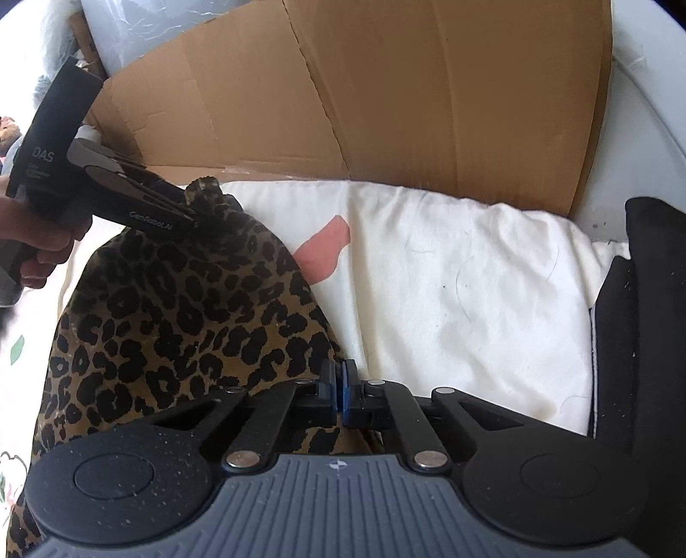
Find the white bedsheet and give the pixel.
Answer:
(450, 283)

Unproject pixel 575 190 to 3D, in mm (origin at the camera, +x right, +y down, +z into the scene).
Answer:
(188, -80, 195)

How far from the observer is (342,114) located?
256 mm

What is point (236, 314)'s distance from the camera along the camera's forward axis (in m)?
0.21

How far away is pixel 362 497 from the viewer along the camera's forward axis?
0.05m

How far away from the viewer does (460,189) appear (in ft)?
0.86

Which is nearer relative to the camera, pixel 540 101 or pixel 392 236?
pixel 540 101

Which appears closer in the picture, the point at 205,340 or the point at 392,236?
the point at 205,340

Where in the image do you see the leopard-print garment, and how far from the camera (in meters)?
(180, 326), 0.210 meters

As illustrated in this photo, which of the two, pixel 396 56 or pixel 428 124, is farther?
pixel 428 124

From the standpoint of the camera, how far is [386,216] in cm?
25.0

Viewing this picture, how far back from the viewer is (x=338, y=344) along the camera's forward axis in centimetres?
18.6

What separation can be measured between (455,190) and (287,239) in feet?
0.51

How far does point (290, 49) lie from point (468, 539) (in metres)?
0.31

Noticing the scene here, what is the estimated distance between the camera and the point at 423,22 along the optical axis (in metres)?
0.15

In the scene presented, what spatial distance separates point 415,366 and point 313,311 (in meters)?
0.07

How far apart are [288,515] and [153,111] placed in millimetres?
567

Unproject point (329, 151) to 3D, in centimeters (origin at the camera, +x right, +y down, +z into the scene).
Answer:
(-1.1, -14.2, 30.5)

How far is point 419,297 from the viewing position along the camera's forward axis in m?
0.20
